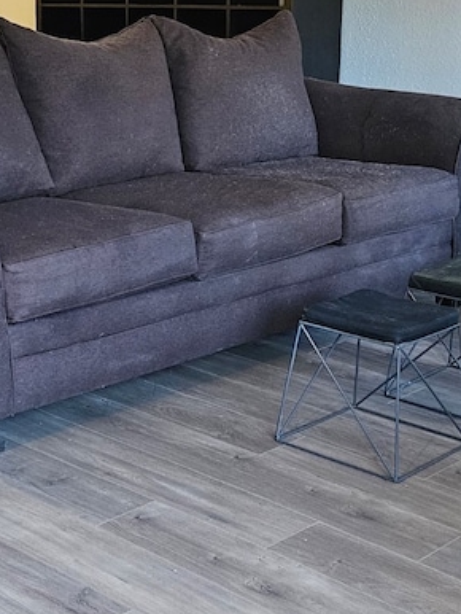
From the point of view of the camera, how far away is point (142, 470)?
283 cm

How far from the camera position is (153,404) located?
3276 millimetres

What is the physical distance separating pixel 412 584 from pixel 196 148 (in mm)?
2121

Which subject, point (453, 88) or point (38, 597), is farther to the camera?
point (453, 88)

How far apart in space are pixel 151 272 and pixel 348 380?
745mm

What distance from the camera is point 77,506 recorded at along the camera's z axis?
2.63 metres

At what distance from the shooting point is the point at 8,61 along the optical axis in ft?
12.0

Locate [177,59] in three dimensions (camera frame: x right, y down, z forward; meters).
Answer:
(-0.19, -0.90, 4.12)

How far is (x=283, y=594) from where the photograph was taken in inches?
89.8

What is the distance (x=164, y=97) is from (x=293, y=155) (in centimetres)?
62

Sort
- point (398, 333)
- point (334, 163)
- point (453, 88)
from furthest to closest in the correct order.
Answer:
point (453, 88)
point (334, 163)
point (398, 333)

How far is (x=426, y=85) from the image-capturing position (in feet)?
16.9

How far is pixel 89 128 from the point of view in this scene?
12.2 feet

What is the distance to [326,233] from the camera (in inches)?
145

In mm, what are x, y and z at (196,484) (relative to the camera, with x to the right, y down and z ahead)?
(-83, 416, 2757)

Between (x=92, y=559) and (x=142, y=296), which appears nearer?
(x=92, y=559)

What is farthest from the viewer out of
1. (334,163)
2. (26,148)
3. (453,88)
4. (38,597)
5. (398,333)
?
(453,88)

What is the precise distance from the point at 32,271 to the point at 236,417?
736 millimetres

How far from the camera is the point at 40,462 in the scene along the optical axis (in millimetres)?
2873

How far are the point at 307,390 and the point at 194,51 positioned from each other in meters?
1.48

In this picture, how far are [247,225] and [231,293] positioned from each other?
8.3 inches

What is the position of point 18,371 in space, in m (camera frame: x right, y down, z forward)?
(-0.53, 0.16, 2.88)
